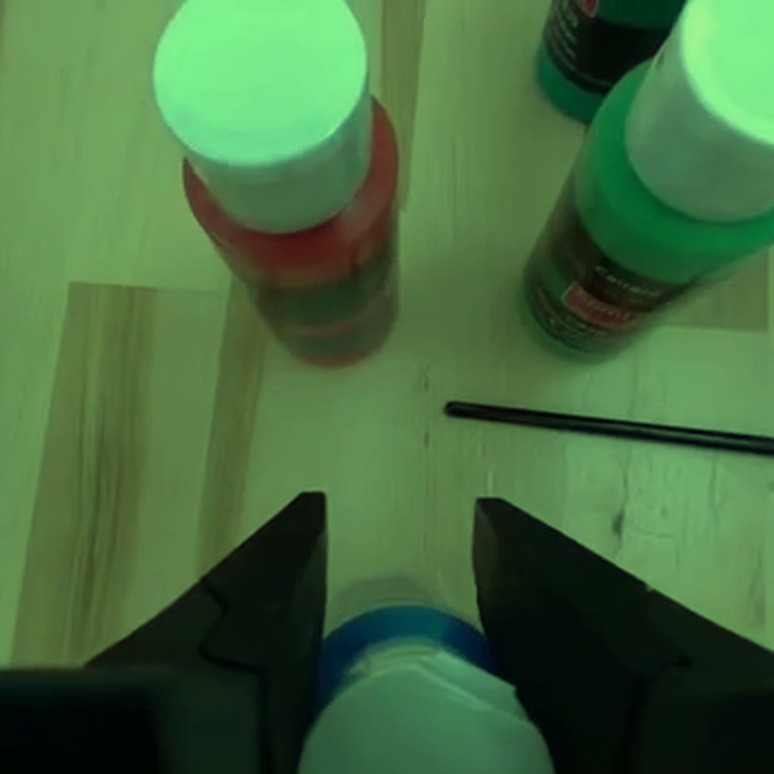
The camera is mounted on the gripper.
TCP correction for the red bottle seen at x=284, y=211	17 millimetres to the left, 46 millimetres up
